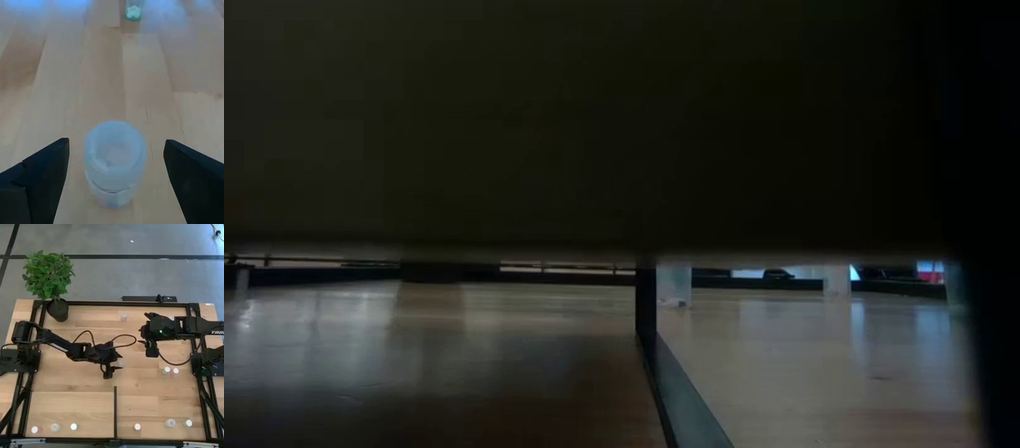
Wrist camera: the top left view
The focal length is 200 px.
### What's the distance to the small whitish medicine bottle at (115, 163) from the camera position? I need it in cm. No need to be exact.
10 cm

